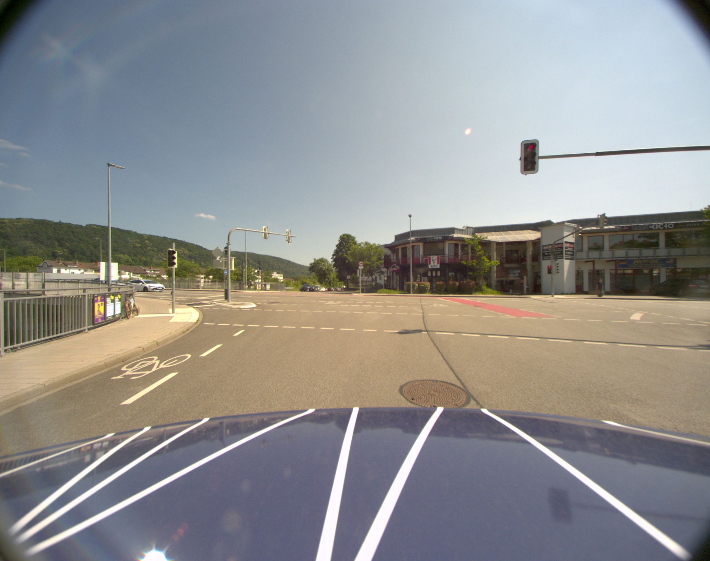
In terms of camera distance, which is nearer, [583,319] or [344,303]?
[583,319]

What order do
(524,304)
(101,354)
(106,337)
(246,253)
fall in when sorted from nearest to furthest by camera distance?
1. (101,354)
2. (106,337)
3. (524,304)
4. (246,253)

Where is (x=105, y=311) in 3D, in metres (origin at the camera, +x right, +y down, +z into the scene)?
(-8.41, 0.94, 8.34)

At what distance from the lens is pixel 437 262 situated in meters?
32.4

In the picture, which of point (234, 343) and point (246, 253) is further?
point (246, 253)

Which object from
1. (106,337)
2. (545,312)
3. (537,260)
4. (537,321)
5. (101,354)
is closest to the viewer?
(101,354)

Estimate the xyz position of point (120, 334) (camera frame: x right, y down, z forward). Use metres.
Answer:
(-7.28, 1.56, 7.69)

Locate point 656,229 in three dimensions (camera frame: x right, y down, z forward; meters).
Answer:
(31.93, -5.76, 26.50)

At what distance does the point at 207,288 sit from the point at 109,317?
1340 inches

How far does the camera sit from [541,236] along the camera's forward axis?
94.1 feet

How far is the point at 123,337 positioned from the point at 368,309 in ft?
32.8

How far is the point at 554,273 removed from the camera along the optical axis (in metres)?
27.7

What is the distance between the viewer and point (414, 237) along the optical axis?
34496 millimetres

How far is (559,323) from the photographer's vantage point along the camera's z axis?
941 centimetres

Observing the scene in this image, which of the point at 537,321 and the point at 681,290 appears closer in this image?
the point at 537,321

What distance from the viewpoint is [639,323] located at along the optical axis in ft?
29.7

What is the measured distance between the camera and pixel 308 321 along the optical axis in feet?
33.5

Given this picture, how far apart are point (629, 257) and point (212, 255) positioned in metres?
40.2

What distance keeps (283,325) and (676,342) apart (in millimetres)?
11667

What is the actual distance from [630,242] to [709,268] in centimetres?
756

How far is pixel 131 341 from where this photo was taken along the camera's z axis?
266 inches

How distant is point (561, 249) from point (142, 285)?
154 feet

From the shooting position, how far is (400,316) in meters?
11.2
